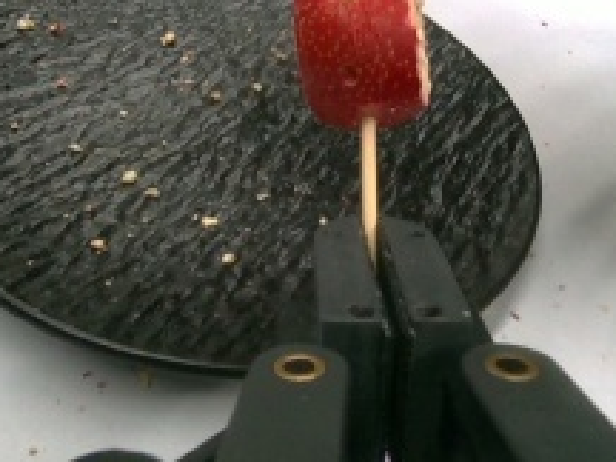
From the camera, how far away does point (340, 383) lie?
0.068 metres

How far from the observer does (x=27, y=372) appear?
0.507 ft

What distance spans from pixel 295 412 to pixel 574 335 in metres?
0.160

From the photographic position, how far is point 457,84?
245 mm

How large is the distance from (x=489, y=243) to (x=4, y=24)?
0.180m

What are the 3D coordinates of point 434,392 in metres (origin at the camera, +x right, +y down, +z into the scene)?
(0.016, 0.020, 0.076)

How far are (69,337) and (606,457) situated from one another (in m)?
0.115

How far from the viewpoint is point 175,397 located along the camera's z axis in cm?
15.8

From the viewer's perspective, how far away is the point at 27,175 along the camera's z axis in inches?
7.01

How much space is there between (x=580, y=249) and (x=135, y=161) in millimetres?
159

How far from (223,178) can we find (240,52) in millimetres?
70

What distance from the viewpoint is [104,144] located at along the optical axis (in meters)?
0.197

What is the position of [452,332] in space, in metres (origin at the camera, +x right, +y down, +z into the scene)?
(0.018, 0.012, 0.076)

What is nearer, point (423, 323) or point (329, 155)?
point (423, 323)

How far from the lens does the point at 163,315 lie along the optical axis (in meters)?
0.151

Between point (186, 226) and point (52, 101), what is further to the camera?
point (52, 101)

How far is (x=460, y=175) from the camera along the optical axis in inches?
8.44

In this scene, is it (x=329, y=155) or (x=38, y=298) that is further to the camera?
(x=329, y=155)

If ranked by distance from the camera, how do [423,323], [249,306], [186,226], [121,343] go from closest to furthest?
1. [423,323]
2. [121,343]
3. [249,306]
4. [186,226]

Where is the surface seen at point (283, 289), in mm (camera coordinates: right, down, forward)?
(-7, 16, 170)

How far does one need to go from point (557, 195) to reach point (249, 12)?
0.146 metres

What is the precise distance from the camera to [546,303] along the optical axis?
0.204 metres

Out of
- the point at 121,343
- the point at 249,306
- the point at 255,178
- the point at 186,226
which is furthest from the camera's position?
the point at 255,178
